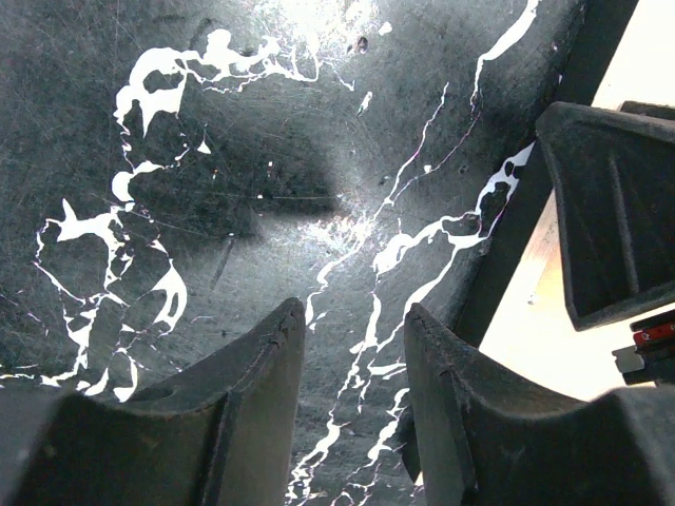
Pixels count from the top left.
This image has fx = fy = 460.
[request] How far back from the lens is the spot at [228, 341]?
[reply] approx. 0.189 metres
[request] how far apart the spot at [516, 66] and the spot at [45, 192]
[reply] approx. 0.167 metres
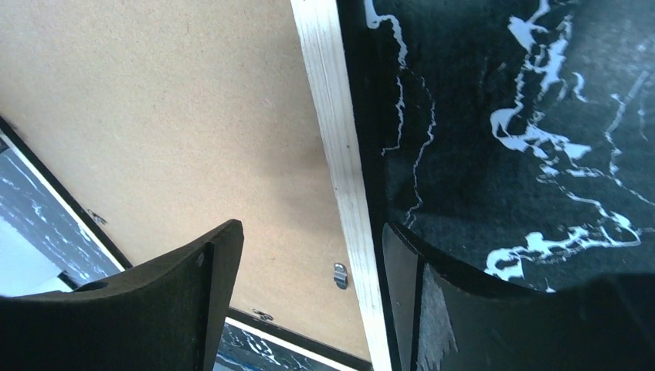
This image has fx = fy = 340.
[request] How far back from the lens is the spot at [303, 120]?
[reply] approx. 0.143 metres
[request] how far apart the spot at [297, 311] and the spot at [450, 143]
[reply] approx. 0.199 metres
